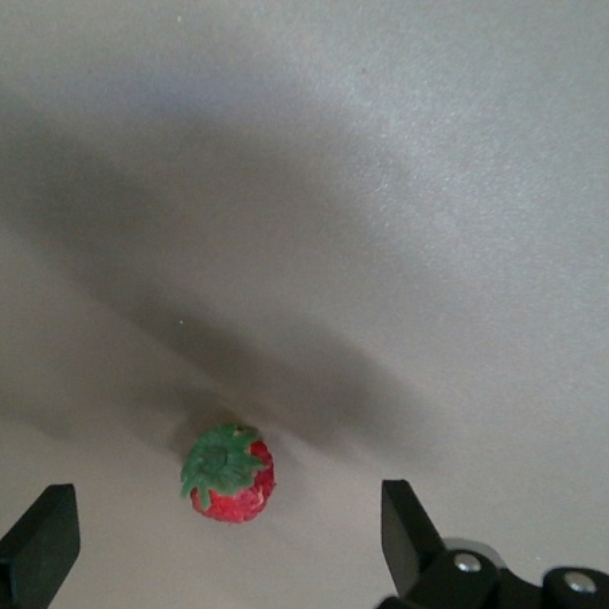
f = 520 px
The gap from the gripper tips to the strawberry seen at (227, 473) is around 13 mm.
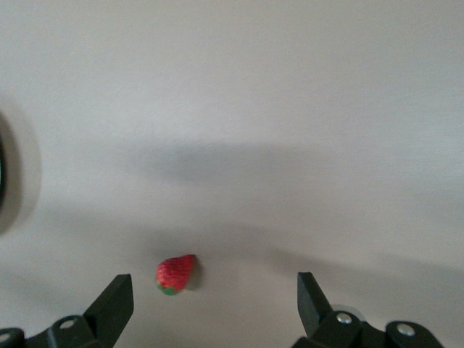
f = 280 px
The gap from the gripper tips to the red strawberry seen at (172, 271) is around 92 mm.
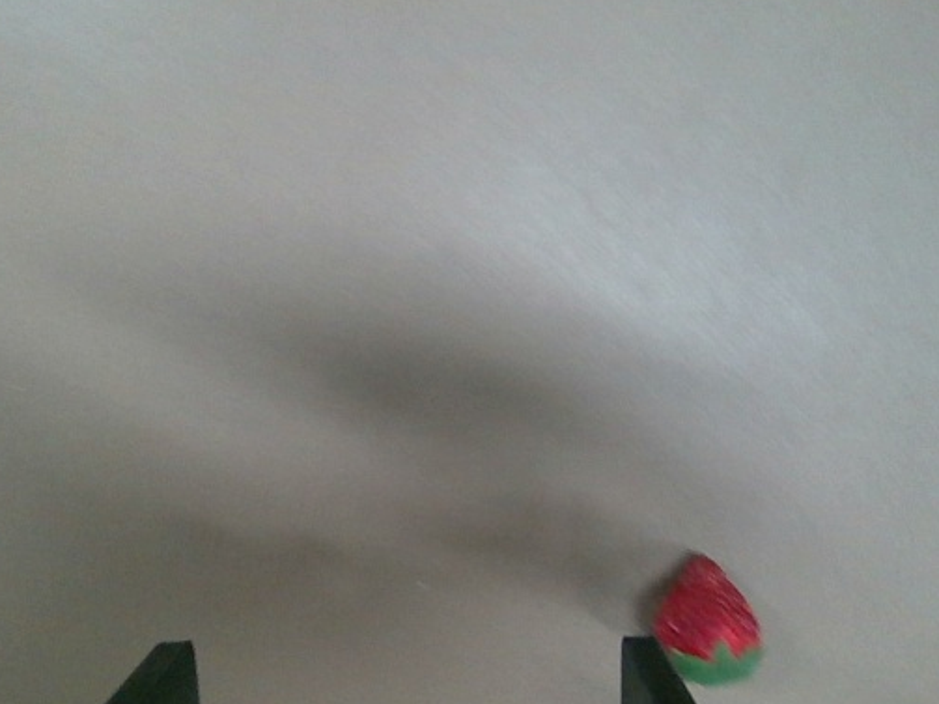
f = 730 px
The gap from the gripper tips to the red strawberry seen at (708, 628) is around 101 mm.
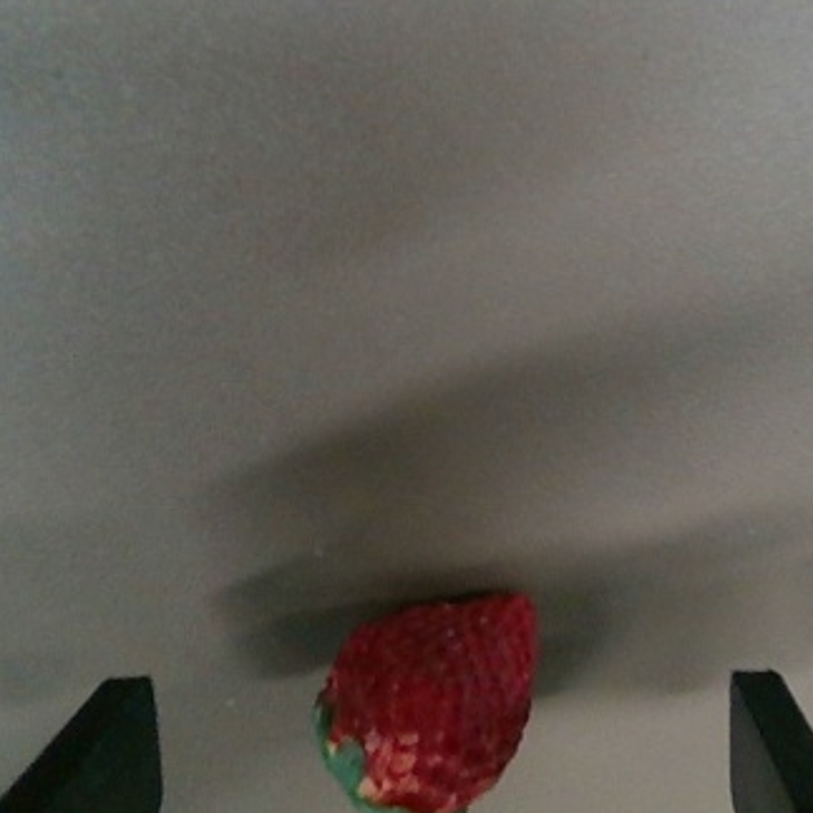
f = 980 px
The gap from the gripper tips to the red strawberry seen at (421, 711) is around 19 mm.
